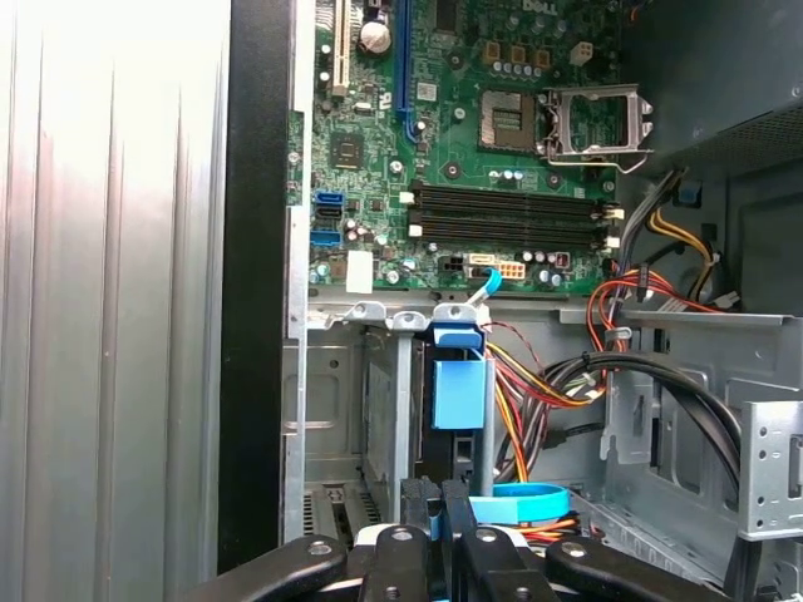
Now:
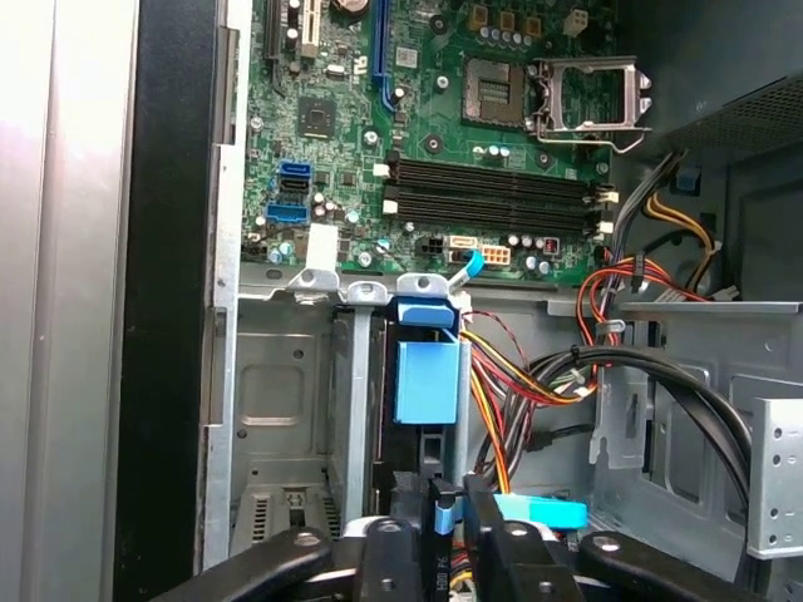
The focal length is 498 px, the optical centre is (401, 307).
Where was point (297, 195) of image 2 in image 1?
[331, 221]
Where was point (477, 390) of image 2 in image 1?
[498, 395]
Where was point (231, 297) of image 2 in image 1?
[302, 330]
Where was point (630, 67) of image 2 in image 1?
[633, 94]
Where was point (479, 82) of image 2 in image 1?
[493, 111]
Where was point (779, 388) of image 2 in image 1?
[769, 390]
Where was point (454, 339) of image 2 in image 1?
[481, 357]
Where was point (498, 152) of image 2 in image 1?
[512, 175]
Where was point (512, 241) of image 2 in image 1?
[526, 257]
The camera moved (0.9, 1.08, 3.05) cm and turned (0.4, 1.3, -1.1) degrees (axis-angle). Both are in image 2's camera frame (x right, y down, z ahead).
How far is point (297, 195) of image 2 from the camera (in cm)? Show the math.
Match in image 1: (331, 221)
Lens distortion: small
With the camera's turn undone = (331, 221) rotated by (-0.4, -1.3, 1.1) degrees = (321, 223)
Disparity in y = 223 − 195 = 28 px
Pixels from centre = 223 − 307 = -84 px
Depth = (focal length × move down − pixels from centre × move ahead) / disparity = (498 × 1.08 − (-84) × 3.05) / 28 = (537.84 − (-256.2)) / 28 = 794.04 / 28 = 28.4 cm
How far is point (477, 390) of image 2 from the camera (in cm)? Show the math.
Match in image 1: (498, 395)
Lens distortion: small
With the camera's turn undone = (498, 395) rotated by (-0.4, -1.3, 1.1) degrees = (485, 400)
Disparity in y = 400 − 390 = 10 px
Pixels from centre = 400 − 307 = 93 px
Depth = (focal length × move down − pixels from centre × move ahead) / disparity = (498 × 1.08 − 93 × 3.05) / 10 = (537.84 − 283.65) / 10 = 254.19 / 10 = 25.4 cm
